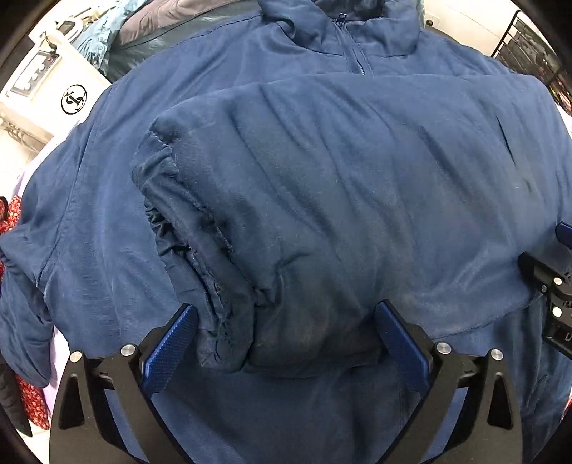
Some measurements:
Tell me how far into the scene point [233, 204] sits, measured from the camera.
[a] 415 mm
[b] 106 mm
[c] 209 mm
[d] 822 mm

b

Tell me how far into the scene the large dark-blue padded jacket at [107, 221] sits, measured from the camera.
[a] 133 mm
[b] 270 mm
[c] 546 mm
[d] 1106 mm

a

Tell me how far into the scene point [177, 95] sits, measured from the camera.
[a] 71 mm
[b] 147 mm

b

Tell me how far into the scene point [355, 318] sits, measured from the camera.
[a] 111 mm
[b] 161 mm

a

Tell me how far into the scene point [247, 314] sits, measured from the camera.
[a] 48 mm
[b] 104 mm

b

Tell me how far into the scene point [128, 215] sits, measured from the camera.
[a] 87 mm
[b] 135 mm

b

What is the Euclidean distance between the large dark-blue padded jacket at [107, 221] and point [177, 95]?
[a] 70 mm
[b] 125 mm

b

